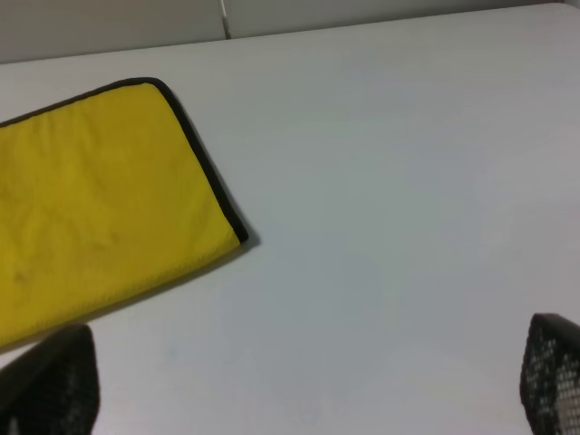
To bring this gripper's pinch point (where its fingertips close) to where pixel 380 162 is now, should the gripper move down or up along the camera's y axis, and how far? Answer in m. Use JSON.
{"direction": "up", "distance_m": 0.086}

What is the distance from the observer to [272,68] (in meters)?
0.64

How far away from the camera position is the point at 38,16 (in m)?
0.66

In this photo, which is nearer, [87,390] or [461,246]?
[87,390]

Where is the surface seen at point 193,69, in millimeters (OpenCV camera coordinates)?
(-114, -182, 656)

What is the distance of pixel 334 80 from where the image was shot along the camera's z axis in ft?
2.01

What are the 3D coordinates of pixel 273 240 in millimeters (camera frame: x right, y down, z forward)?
(-13, 17, 467)

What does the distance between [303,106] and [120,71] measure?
0.797 feet

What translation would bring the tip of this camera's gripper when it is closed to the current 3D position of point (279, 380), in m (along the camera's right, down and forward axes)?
(-0.011, 0.080, 0.263)

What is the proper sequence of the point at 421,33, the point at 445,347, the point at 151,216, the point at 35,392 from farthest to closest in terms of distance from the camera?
the point at 421,33, the point at 151,216, the point at 445,347, the point at 35,392

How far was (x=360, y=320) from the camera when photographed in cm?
40.7

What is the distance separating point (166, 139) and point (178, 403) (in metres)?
0.28

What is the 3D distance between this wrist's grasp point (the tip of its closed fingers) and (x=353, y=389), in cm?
27.0

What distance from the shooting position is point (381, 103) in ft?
1.89

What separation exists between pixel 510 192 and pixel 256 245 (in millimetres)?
224

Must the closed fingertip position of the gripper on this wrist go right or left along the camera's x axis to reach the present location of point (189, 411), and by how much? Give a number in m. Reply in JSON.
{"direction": "left", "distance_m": 0.072}

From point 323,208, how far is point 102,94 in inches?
11.81

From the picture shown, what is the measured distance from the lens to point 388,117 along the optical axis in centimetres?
56.0

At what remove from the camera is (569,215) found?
454 mm

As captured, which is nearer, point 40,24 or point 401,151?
point 401,151

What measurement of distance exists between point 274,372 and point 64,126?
14.38 inches

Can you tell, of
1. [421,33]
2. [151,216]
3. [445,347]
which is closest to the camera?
[445,347]

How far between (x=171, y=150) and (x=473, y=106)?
307 mm

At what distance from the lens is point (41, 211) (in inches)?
19.80

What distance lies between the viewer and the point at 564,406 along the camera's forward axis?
103 millimetres

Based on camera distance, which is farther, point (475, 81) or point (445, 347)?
point (475, 81)

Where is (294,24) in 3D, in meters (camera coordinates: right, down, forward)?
(0.007, -0.246, 0.685)
